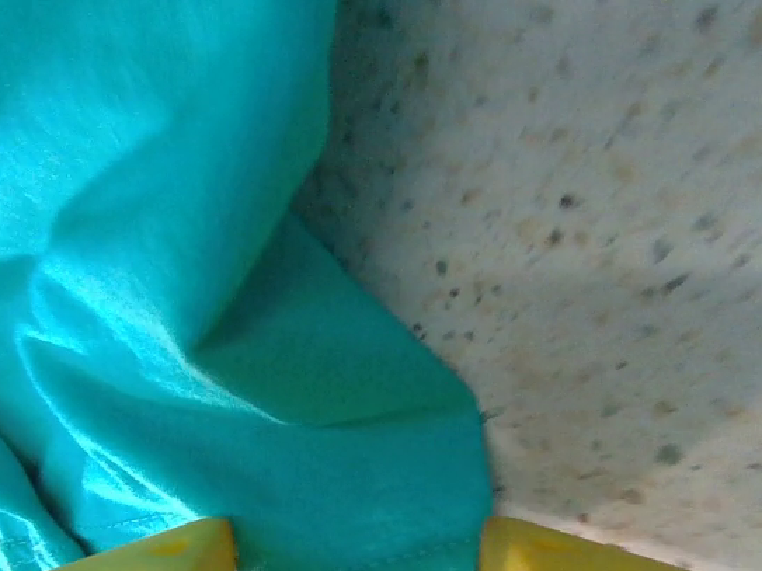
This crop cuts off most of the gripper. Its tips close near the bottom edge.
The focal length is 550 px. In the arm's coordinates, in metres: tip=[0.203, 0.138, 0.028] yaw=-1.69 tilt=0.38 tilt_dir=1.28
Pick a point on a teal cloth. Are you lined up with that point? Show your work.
Teal cloth: pixel (136, 357)
Where the gripper would land: (358, 543)
Error right in the image ≈ -0.034 m
Error up in the image ≈ 0.032 m
Image right, in the arm's axes = (cos(yaw), sin(yaw)) = (cos(-1.69), sin(-1.69)) = (-0.119, -0.993)
Image up, in the arm's axes = (-sin(yaw), cos(yaw)) = (0.993, -0.119)
Move = error right × image right + error up × image up = -0.034 × (-0.119, -0.993) + 0.032 × (0.993, -0.119) = (0.036, 0.030) m
New position = tip + move = (0.203, 0.138) + (0.036, 0.030) = (0.239, 0.168) m
Length of the move = √(0.036² + 0.030²) = 0.047 m
Lined up (within 0.02 m)? 0.047 ≥ 0.02, so no
